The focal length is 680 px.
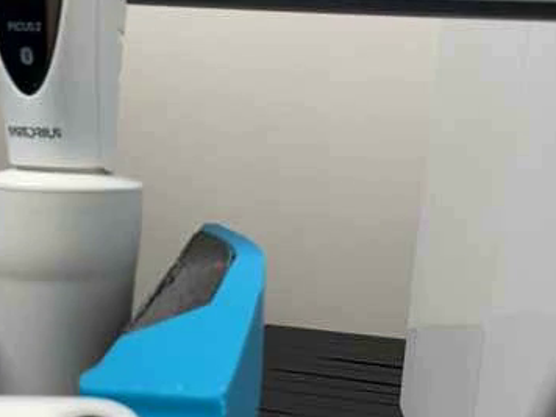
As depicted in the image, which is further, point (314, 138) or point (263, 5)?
point (314, 138)

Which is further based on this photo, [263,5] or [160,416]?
[263,5]

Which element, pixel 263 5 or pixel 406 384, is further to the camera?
pixel 406 384

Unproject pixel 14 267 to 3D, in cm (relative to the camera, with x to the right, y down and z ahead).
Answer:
(-4.0, 0.9, 10.8)

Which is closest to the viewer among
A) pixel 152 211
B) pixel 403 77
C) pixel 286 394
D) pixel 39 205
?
pixel 39 205

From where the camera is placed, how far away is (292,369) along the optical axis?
64.5cm

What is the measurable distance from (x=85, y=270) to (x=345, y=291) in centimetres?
79.6

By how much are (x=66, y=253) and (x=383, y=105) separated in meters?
0.749

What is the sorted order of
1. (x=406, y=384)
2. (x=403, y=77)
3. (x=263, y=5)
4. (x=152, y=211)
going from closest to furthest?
(x=263, y=5), (x=406, y=384), (x=403, y=77), (x=152, y=211)

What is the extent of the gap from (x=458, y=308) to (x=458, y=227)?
0.045 metres

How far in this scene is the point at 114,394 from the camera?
0.076 meters

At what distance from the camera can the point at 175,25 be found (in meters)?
0.866

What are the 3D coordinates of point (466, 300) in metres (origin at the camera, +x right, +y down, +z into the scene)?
(0.100, 0.049, 0.360)

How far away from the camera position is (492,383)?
31.9 cm

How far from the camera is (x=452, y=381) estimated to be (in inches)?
15.14

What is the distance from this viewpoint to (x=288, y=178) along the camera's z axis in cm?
87.8

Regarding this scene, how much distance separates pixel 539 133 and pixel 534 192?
2.4 centimetres

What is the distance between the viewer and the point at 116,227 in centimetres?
11.2

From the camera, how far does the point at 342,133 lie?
2.778 ft

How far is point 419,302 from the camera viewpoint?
46.7 centimetres

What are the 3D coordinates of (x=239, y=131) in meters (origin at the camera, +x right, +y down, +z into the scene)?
(-0.050, -0.100, 0.881)

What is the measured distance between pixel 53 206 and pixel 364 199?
2.514ft

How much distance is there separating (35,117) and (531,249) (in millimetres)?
217
